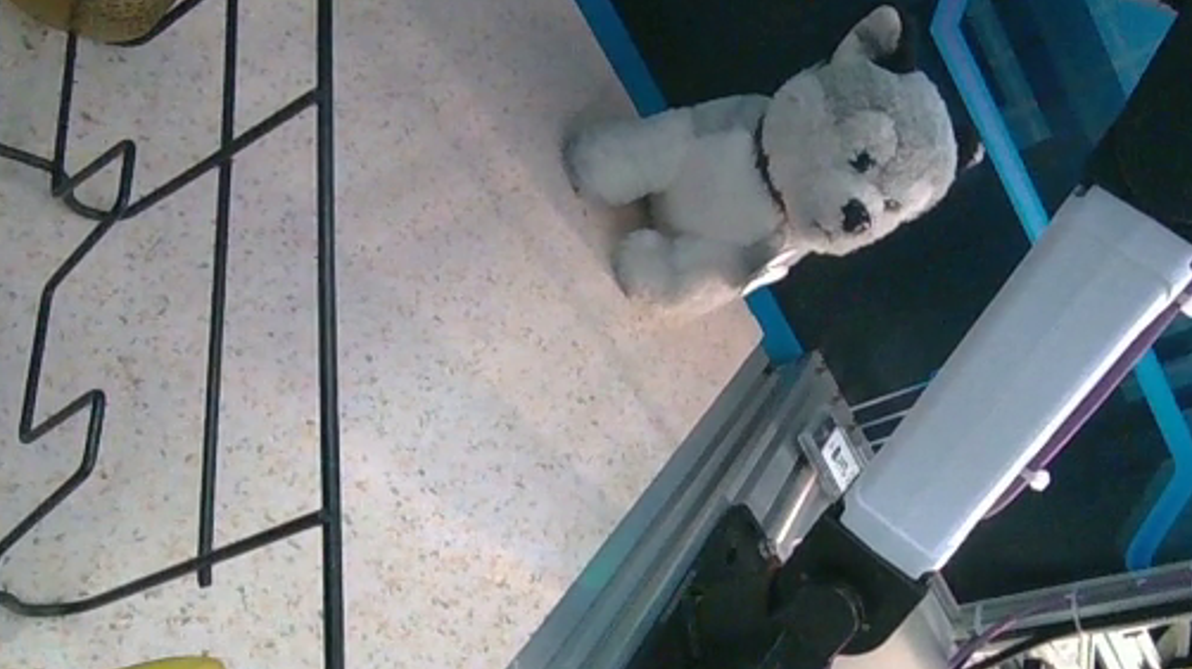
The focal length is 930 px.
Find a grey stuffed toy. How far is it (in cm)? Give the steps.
Position in the image: (765, 188)
Endpoints: (648, 214), (941, 97)
Size in the image = sqrt((941 - 648)**2 + (214 - 97)**2) = 315 px
Physical size ~ 19.6 cm
Distance = focal length * physical size / size in the image = 930 * 19.6 / 315 = 57.9 cm
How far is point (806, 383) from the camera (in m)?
0.755
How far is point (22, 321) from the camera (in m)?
0.313
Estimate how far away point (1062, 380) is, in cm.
38.6
